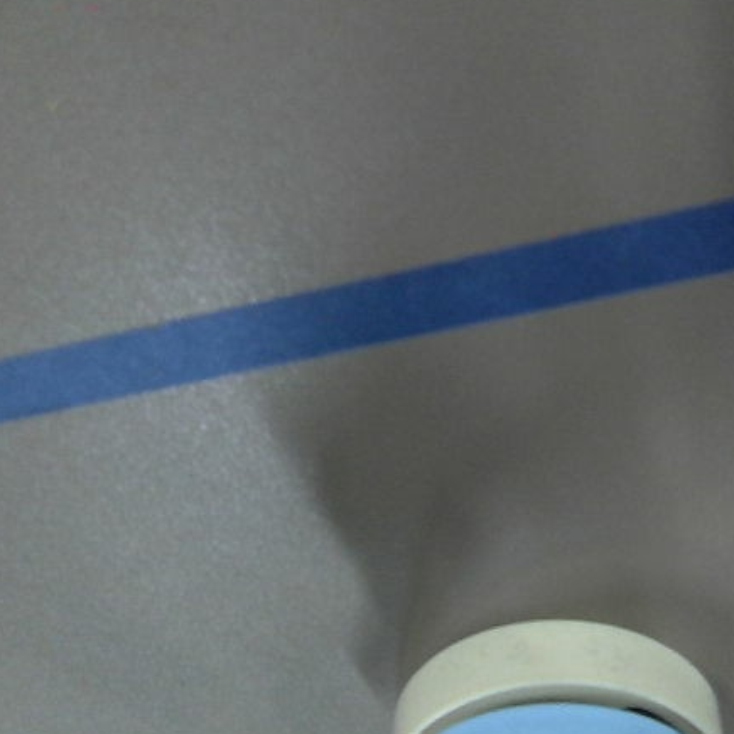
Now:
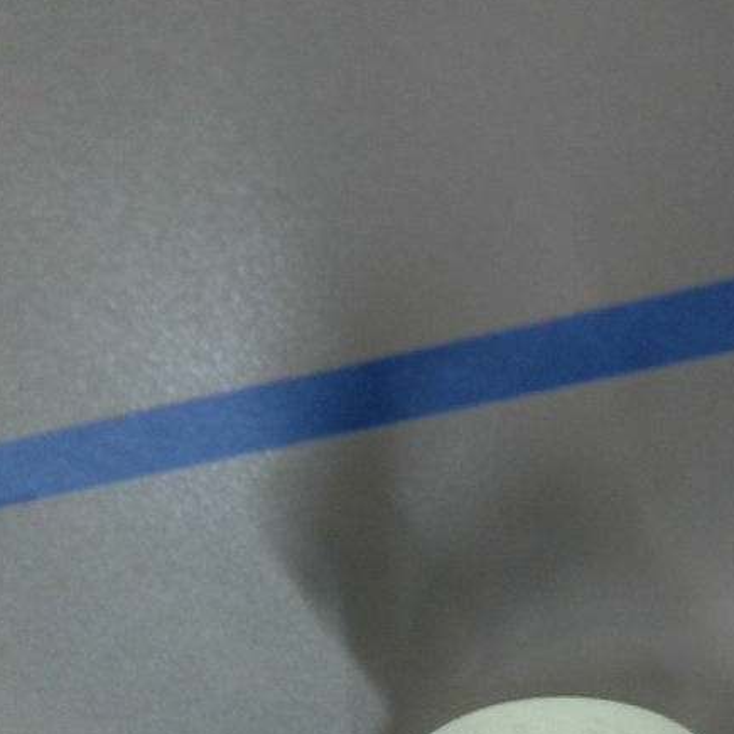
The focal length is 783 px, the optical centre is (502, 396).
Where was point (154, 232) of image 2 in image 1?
[195, 143]
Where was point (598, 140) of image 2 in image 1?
[606, 64]
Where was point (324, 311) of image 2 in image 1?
[349, 224]
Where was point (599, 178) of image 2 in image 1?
[606, 100]
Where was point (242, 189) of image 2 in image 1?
[278, 104]
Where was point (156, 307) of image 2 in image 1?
[193, 218]
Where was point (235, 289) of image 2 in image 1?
[267, 201]
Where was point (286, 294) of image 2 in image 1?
[314, 207]
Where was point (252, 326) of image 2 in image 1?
[281, 238]
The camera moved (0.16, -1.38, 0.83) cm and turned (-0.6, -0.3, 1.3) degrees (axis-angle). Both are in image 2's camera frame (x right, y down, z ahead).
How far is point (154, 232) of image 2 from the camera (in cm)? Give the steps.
Match in image 1: (195, 143)
Lens distortion: small
Without the rotation = (195, 143) rotated by (0.6, 0.3, -1.3) degrees = (193, 141)
Parallax in y = 141 - 232 = -91 px
Pixels from centre = 141 - 396 = -255 px
Depth = (focal length * move down - pixels from centre * move ahead) / parallax = (783 * (-1.38) - (-255) * 0.83) / (-91) = (-1080.54 - (-211.65)) / (-91) = -868.89 / (-91) = 9.5 cm
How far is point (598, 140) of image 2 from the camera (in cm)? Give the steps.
Match in image 1: (606, 64)
Lens distortion: small
Without the rotation = (606, 64) rotated by (0.6, 0.3, -1.3) degrees = (603, 52)
Parallax in y = 52 - 140 = -88 px
Pixels from centre = 52 - 396 = -344 px
Depth = (focal length * move down - pixels from centre * move ahead) / parallax = (783 * (-1.38) - (-344) * 0.83) / (-88) = (-1080.54 - (-285.52)) / (-88) = -795.02 / (-88) = 9.0 cm
